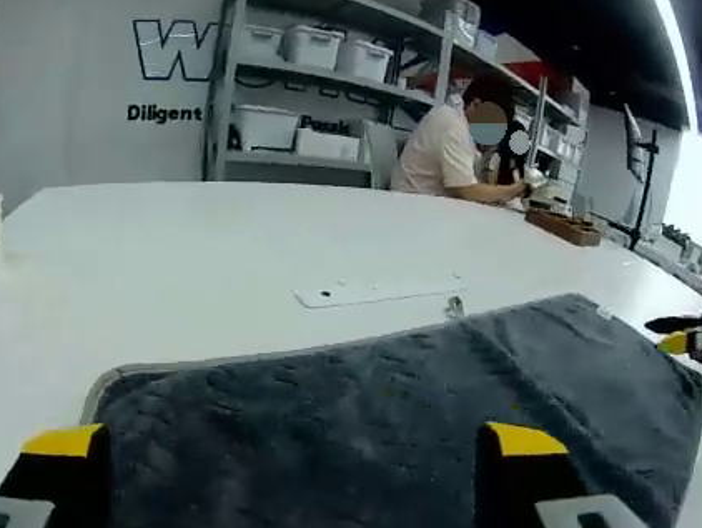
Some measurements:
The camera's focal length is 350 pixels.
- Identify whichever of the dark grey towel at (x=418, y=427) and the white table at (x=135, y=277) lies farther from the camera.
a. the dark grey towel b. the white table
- b. the white table
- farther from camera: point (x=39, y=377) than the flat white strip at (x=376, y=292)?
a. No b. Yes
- a. No
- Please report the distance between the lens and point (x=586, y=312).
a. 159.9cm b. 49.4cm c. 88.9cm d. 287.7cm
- b. 49.4cm
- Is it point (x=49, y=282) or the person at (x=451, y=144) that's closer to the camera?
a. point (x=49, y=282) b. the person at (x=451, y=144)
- a. point (x=49, y=282)
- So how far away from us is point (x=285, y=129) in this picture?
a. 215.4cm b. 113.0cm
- a. 215.4cm
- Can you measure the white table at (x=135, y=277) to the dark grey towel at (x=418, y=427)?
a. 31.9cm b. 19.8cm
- a. 31.9cm
